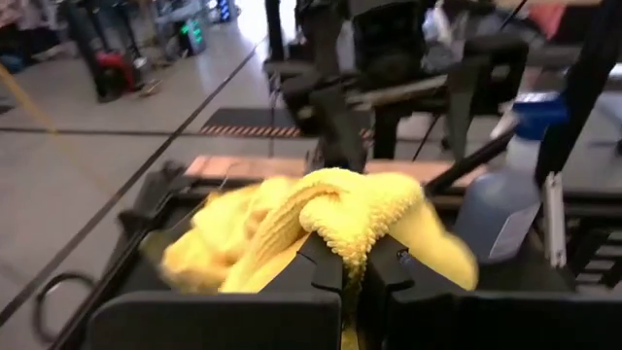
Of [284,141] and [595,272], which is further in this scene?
[284,141]

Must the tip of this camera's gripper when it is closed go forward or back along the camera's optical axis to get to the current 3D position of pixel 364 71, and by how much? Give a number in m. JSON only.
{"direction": "forward", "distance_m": 0.152}

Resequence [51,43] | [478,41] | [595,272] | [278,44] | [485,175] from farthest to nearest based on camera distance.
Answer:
[51,43] > [278,44] > [595,272] > [485,175] > [478,41]

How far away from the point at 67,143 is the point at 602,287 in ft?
12.226

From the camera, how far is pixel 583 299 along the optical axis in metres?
0.034

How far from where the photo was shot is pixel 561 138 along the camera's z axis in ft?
1.595

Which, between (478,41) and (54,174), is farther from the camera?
(54,174)

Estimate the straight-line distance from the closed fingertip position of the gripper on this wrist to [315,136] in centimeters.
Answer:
21.3

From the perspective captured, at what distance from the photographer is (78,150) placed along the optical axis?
2.799 meters

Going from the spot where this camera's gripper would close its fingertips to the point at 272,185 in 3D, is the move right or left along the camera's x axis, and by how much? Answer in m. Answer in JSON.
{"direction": "left", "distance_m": 0.077}

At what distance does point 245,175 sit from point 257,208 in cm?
31.5

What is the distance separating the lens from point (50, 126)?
3.218 m

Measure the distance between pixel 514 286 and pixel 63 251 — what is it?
7.233ft

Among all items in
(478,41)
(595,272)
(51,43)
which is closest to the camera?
(478,41)

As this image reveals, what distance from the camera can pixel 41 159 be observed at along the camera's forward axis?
8.829 feet

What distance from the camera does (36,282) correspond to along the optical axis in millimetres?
1626

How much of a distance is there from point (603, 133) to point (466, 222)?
2.845 metres

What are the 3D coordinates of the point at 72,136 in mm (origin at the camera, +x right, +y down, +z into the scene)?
(-2337, -405, 3020)

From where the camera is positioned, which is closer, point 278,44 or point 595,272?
point 595,272

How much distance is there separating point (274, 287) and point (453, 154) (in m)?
0.189

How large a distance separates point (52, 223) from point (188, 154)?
998mm

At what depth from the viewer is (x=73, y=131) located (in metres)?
3.088

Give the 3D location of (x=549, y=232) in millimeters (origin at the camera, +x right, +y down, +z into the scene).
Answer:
(403, 93, 533)

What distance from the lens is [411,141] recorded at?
2398mm

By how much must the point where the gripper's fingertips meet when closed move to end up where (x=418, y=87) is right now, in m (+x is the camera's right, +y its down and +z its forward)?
(0.075, -0.093, 0.147)

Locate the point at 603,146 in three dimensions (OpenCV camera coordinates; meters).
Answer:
(2.186, -0.242, 2.353)

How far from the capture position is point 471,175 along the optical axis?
66.8 cm
